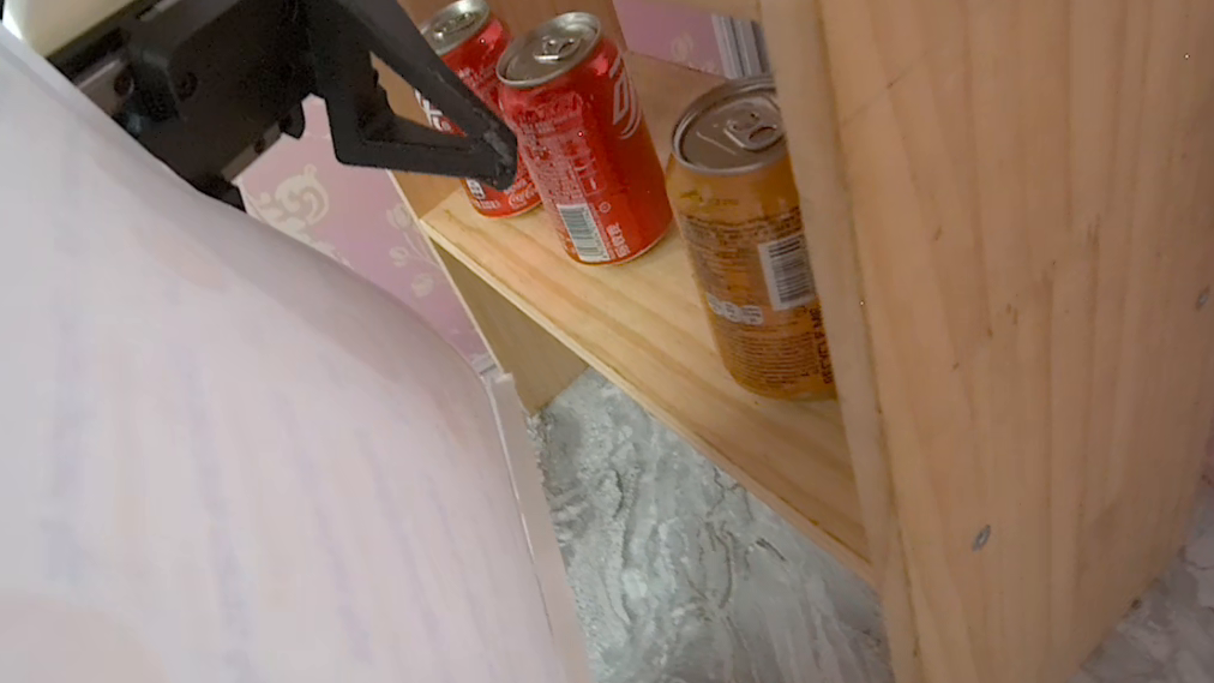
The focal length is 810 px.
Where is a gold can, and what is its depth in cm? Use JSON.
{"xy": [732, 166], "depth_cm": 27.6}
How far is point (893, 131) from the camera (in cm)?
17.1
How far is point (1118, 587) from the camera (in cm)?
40.3
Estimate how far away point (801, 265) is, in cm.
28.9
